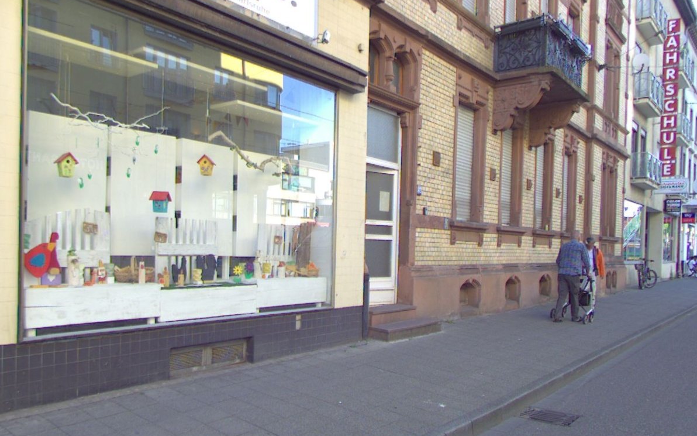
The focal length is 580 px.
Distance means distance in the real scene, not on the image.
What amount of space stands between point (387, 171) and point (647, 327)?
20.5ft

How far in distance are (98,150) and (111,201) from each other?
1.62ft

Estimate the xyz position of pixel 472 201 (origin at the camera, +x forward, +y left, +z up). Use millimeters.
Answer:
(11810, -2373, 298)

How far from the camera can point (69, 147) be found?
521 cm

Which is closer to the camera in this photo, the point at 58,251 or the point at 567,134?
the point at 58,251

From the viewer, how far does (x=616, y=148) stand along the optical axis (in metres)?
20.2

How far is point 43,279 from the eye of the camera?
453 centimetres

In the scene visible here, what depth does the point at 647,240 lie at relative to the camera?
2986 centimetres

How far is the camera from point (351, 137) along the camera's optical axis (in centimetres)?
769

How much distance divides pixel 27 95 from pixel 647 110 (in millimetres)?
25566

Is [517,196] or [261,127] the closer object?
[261,127]

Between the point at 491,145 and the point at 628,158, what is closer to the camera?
the point at 491,145

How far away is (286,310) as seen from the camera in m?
6.58

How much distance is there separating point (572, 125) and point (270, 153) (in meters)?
11.6

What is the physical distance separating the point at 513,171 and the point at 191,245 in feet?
30.8

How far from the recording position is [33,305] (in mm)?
4219

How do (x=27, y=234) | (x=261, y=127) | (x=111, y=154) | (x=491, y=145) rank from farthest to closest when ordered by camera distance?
(x=491, y=145) → (x=261, y=127) → (x=111, y=154) → (x=27, y=234)

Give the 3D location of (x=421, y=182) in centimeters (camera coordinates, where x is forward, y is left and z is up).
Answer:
(968, -116, 54)

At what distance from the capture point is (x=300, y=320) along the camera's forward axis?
6.85m

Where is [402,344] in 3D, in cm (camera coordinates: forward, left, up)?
(772, -69, -160)

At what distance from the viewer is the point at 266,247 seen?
736cm

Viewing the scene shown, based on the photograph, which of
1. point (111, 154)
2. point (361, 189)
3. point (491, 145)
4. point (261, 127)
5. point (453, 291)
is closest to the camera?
point (111, 154)

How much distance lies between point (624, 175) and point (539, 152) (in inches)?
307
